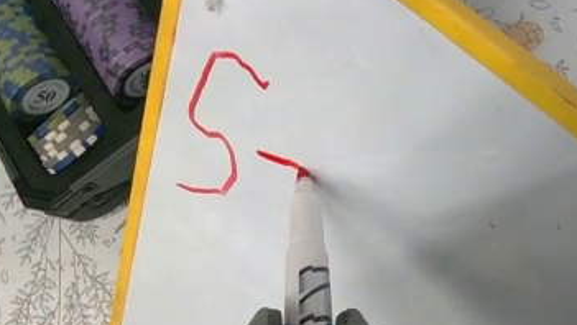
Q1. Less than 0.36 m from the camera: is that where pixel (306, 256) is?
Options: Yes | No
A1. Yes

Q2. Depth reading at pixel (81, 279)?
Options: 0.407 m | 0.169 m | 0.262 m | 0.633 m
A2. 0.407 m

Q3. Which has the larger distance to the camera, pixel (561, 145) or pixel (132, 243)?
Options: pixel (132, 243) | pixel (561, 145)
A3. pixel (132, 243)

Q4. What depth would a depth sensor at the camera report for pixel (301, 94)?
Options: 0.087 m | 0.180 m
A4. 0.180 m

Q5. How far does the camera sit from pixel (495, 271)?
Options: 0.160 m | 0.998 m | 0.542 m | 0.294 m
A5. 0.160 m

